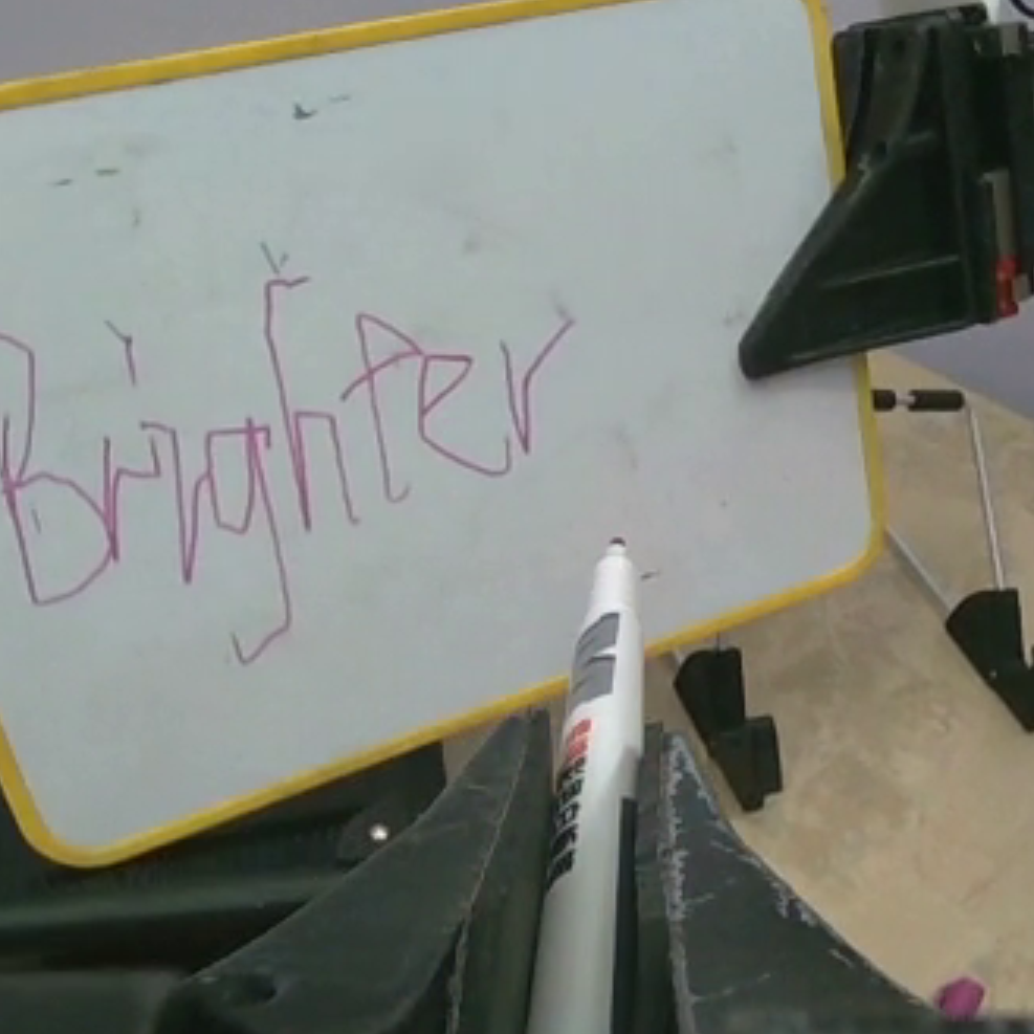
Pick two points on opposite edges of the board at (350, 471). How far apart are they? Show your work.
True size ≈ 20.8 cm
Opposite edges: (276, 38), (398, 751)
Apparent size = sqrt((398 - 276)^2 + (751 - 38)^2) = 723 px
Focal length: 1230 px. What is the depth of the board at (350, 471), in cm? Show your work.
Distance from the camera = focal length * true size / apparent size = 1230 * 20.8 / 723 = 35.4 cm
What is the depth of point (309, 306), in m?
0.332
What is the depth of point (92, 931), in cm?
34.9
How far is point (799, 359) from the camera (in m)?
0.403
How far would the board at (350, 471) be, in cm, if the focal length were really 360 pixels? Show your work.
Distance from the camera = focal length * true size / apparent size = 360 * 20.8 / 723 = 10.4 cm
